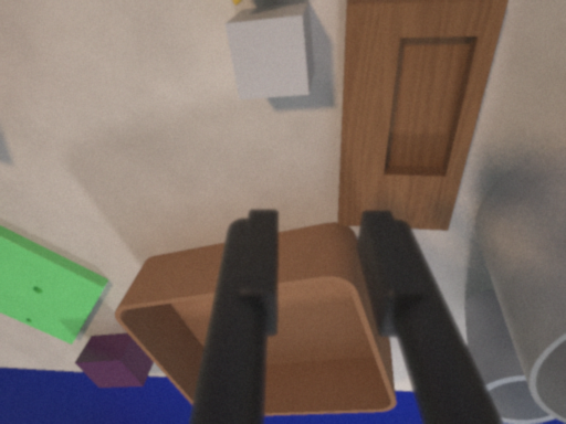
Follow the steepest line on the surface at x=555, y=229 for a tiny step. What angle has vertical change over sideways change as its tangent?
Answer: Approximately 88°.
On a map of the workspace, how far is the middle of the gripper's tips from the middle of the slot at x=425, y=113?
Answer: Approximately 48 millimetres.
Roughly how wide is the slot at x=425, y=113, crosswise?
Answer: Approximately 33 millimetres.
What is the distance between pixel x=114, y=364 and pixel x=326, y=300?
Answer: Approximately 208 millimetres.
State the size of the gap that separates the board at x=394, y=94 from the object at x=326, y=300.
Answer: Approximately 7 millimetres.
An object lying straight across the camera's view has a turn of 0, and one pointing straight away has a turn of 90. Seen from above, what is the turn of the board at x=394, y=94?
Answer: Approximately 87°.
